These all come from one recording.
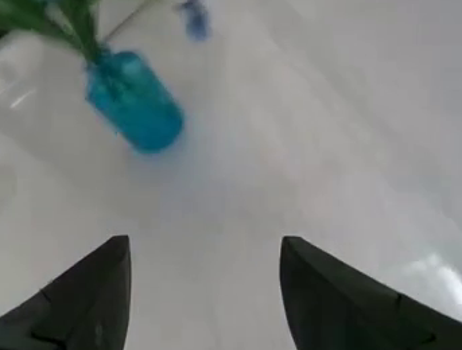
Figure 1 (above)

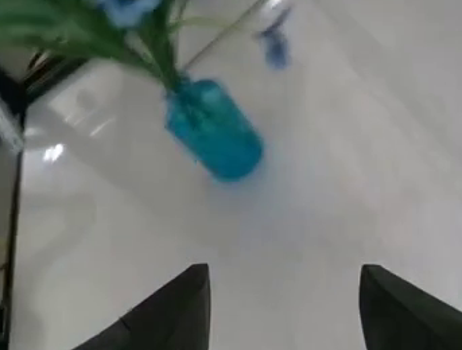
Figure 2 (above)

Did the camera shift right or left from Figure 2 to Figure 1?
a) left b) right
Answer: b
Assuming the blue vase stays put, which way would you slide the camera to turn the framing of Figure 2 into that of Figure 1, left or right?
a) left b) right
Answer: b
